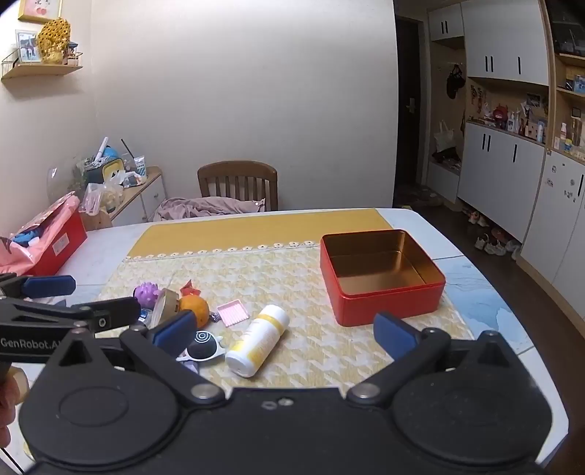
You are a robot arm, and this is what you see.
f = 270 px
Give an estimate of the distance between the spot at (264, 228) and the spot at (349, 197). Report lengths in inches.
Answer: 36.8
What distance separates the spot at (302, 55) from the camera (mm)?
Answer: 1095
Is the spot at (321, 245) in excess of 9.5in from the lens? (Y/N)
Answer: Y
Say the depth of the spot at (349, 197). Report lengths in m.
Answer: 1.501
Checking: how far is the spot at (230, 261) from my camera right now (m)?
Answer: 0.578
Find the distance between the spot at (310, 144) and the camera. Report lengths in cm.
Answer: 133.7
